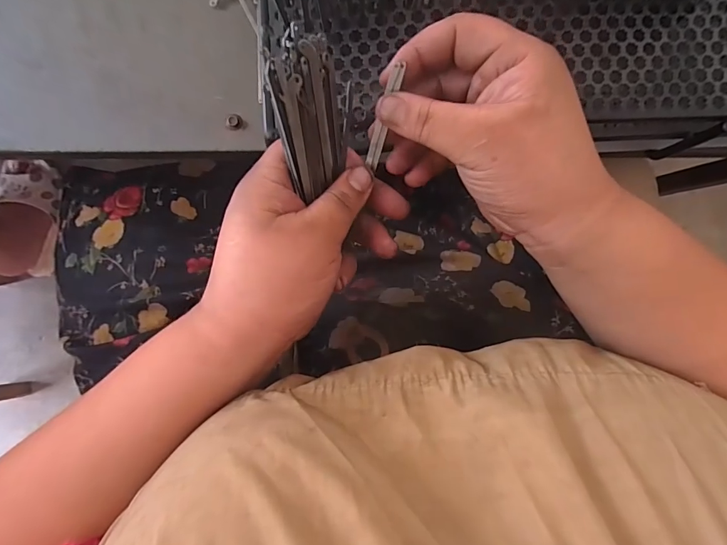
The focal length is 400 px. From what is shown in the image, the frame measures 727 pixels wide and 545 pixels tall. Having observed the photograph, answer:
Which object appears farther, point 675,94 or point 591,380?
point 675,94

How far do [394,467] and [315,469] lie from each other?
0.151ft

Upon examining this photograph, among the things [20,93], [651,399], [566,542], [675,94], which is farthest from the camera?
[20,93]

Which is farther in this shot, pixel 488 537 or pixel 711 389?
pixel 711 389

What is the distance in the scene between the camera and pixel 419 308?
11.93 inches

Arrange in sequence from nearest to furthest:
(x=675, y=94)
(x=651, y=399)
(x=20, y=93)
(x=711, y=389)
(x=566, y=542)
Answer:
(x=566, y=542) → (x=651, y=399) → (x=711, y=389) → (x=675, y=94) → (x=20, y=93)

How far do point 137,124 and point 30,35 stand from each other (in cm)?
10.6

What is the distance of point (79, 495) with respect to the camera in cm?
19.6

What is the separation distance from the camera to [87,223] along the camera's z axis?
1.370 feet

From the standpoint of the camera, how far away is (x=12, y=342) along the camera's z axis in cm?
83.7

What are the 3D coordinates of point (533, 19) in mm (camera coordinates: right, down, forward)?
(110, -164, 250)

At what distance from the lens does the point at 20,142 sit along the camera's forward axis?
34.8 cm

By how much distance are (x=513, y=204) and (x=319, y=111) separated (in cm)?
10.8

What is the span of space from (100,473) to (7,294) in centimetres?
83.5

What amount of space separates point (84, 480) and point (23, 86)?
0.321m

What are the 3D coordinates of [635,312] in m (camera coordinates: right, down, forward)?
(0.147, 0.022, 0.208)

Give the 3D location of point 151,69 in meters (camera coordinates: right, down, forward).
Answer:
(-0.177, -0.172, 0.346)

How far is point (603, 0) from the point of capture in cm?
24.6

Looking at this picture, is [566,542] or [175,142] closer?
[566,542]

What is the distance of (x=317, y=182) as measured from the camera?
0.725 ft

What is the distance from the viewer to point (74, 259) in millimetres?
413

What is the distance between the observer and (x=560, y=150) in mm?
172

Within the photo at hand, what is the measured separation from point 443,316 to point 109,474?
217 millimetres
